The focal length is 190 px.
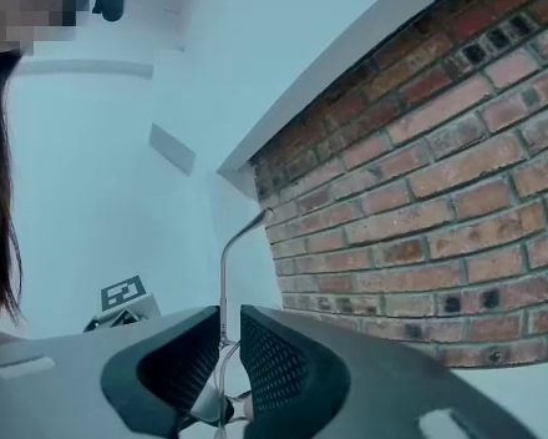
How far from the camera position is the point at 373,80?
0.368 meters

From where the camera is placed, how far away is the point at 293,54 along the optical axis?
337 mm

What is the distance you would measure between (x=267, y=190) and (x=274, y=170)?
0.081 metres

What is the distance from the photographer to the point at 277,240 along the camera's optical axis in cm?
67.4

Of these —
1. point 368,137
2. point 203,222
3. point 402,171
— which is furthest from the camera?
point 203,222

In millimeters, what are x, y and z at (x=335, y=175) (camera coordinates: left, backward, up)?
(-162, -485, 113)

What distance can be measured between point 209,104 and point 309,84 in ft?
1.425

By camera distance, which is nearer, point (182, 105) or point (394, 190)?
point (394, 190)

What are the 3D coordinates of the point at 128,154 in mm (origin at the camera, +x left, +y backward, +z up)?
(561, -577, 264)

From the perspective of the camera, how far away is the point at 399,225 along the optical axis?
0.379 metres

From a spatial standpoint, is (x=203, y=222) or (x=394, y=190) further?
(x=203, y=222)

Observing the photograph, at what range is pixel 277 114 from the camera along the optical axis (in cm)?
45.1

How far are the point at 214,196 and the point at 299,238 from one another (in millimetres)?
334

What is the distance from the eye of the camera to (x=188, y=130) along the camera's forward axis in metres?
0.652

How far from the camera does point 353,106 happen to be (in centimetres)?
41.9

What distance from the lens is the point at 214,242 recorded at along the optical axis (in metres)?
0.621

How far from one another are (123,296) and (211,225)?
0.480 m
